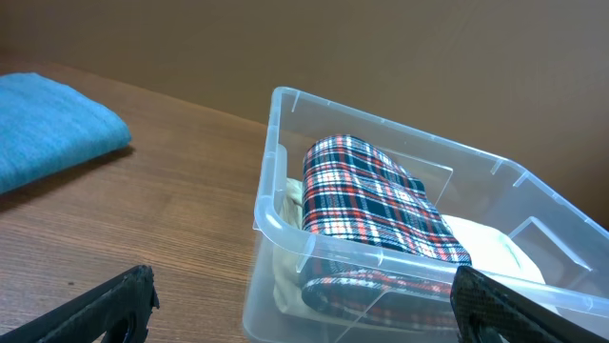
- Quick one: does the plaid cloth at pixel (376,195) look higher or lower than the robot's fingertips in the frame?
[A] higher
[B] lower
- [A]
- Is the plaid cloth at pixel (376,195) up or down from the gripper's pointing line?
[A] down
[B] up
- [A]
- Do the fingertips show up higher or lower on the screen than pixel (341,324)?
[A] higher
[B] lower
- [A]
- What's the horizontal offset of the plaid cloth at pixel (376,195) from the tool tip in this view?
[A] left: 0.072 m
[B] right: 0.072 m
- [B]
